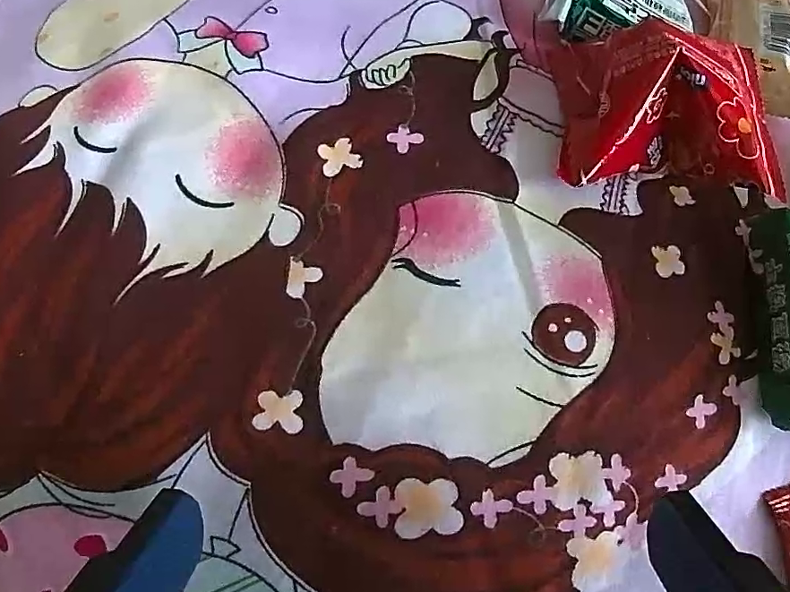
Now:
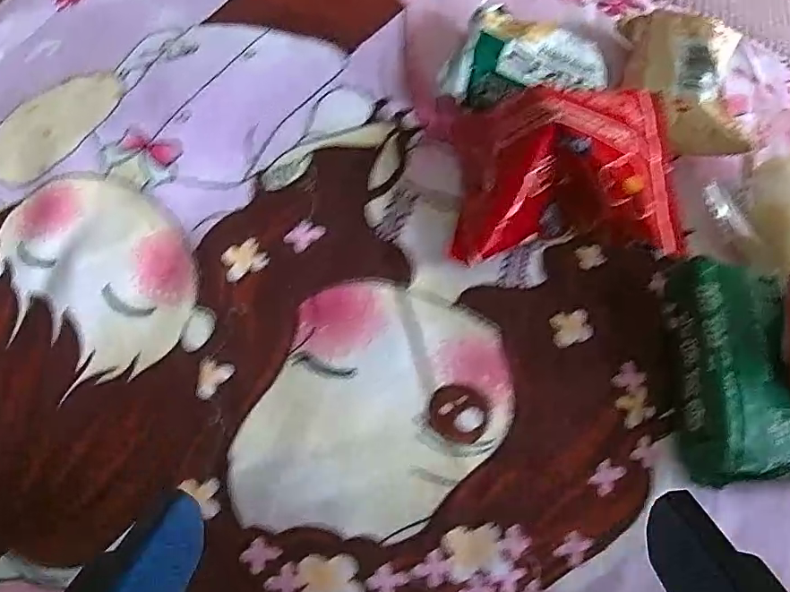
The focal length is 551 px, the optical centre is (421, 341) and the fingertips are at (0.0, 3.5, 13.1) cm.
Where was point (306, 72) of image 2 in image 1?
out of view
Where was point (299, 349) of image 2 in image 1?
[399, 255]
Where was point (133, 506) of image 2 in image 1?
[198, 422]
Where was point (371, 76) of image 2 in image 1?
out of view
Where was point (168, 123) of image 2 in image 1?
[253, 15]
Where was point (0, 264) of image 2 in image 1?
[51, 148]
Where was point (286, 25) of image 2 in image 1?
out of view
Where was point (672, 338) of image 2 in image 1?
[758, 283]
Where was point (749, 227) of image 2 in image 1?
out of view
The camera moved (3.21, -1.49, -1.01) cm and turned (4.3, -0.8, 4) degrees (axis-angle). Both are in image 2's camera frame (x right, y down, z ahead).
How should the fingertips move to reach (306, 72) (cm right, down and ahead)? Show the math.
In image 1: out of view, so can't triangulate
Estimated depth ≈ 20.3 cm
Right of the camera ≈ -4.7 cm
Down from the camera ≈ -11.0 cm
From the fingertips = (right, down, depth) - fingertips = (-4.7, -11.0, 20.3) - (0.0, 3.5, 13.1) = (-4.7, -14.5, 7.2) cm
Between the fingers? no
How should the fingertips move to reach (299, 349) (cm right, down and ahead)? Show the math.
In image 1: (399, 255)
Lens distortion: small
With the camera's turn undone = (399, 255) rotated by (-4.3, 0.8, -4) degrees = (402, 298)
Disparity in x = 402 - 299 = 103 px
Pixels from centre = 402 - 421 = -19 px
Depth = (focal length * move right - pixels from centre * move ahead) / disparity = (551 * 3.21 - (-19) * (-1.01)) / 103 = (1768.71 - 19.19) / 103 = 1749.52 / 103 = 17.0 cm
Right of the camera = (x - centre x) * depth / focal length = (299 - 421) * 17.0 / 551 = -3.8 cm
Down from the camera = (y - centre y) * depth / focal length = (349 - 341) * 17.0 / 551 = 0.2 cm
From the fingertips = (right, down, depth) - fingertips = (-3.8, 0.2, 17.0) - (0.0, 3.5, 13.1) = (-3.8, -3.3, 3.9) cm
Between the fingers? no
